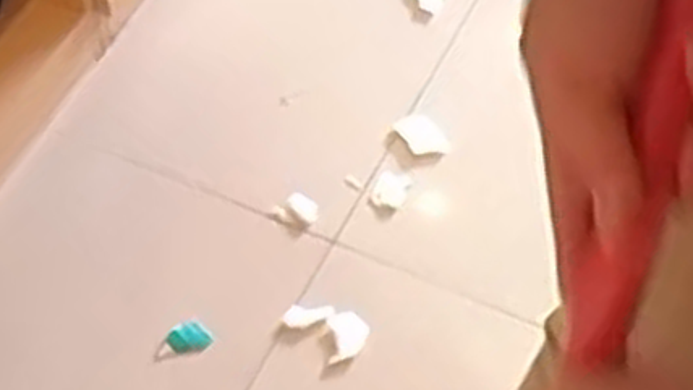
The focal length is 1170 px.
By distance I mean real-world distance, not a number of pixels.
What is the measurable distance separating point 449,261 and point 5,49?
1.837 ft

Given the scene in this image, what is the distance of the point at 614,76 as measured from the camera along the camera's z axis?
0.373 meters

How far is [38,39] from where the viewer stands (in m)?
1.340

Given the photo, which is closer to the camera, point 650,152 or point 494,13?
point 650,152

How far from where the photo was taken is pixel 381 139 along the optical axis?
138.2 centimetres

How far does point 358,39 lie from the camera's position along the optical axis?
4.837 feet

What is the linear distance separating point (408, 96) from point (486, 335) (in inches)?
13.17

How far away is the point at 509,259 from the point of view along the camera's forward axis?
1287 mm

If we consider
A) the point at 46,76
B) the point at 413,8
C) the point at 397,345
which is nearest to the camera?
the point at 397,345

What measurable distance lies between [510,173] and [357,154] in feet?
0.601

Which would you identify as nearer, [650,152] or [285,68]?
[650,152]

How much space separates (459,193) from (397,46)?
0.819ft

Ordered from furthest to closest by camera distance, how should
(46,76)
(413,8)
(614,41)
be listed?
(413,8), (46,76), (614,41)

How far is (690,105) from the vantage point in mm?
372

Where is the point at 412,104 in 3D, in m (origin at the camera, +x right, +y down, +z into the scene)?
(0.077, -0.107, 1.403)

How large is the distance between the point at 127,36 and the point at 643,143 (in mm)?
1119

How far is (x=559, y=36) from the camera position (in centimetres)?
37.8

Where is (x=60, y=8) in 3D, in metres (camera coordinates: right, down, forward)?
(-0.334, -0.219, 1.352)

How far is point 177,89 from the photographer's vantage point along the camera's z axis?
141.7 cm

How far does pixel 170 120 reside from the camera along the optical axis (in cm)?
140.2

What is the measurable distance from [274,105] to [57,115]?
258mm

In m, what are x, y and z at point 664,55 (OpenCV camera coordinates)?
(0.096, -0.042, 0.369)

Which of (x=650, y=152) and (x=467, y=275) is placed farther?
(x=467, y=275)
